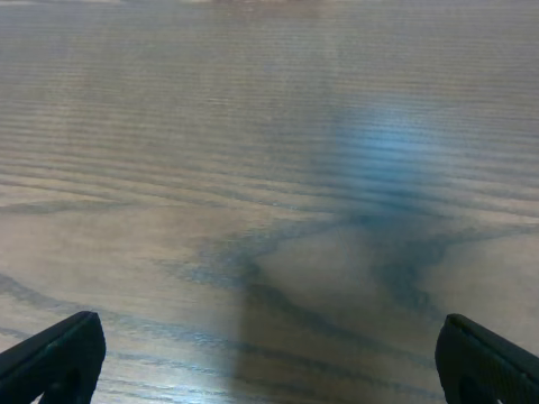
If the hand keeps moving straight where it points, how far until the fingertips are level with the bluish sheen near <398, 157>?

139 mm

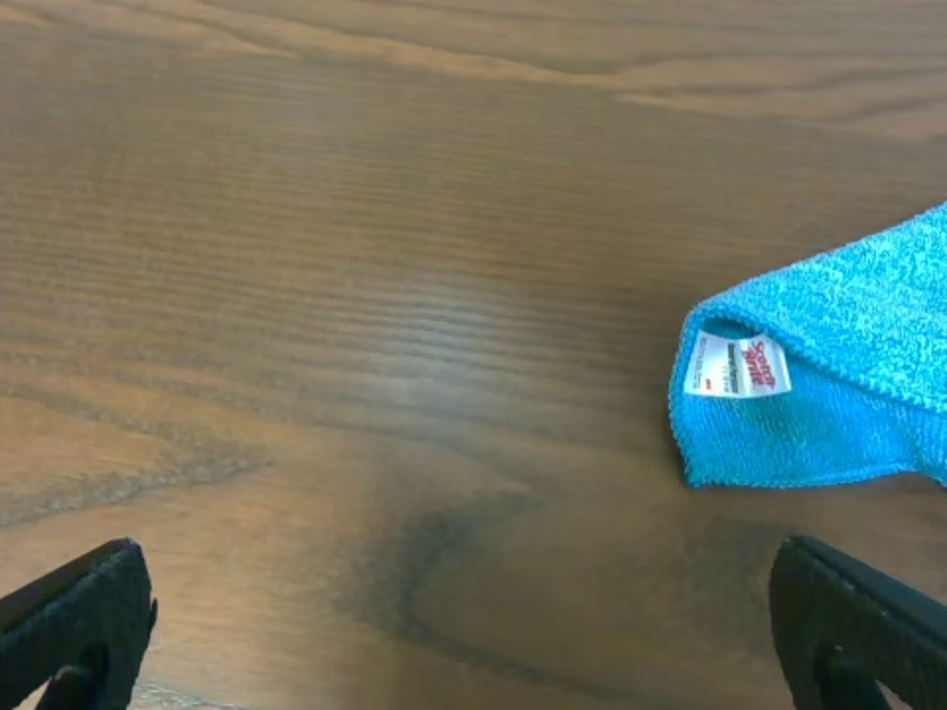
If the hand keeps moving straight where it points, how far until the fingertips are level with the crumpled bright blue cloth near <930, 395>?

85 mm

